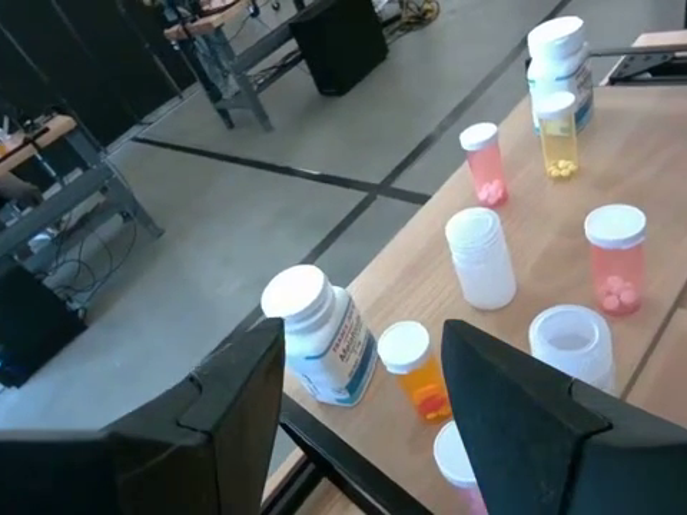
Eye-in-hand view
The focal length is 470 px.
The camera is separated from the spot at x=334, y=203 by 2.41 m.
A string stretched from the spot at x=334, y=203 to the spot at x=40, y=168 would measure 1.91 m.
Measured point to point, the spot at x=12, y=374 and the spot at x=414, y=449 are 2.75 m apart.
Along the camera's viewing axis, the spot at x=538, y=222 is 0.34 m out.
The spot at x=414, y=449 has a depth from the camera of 0.25 m.
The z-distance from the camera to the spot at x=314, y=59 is 3.48 m.
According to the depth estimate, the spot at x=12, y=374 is 2.31 m from the camera.
